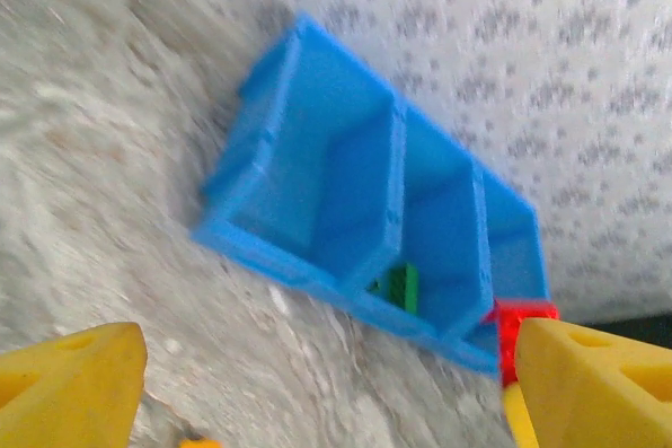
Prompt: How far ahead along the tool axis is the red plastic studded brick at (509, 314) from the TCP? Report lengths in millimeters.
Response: 127 mm

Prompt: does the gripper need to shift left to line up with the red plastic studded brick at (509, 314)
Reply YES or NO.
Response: NO

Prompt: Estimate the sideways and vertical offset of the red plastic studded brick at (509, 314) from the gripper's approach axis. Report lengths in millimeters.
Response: right: 105 mm, down: 108 mm

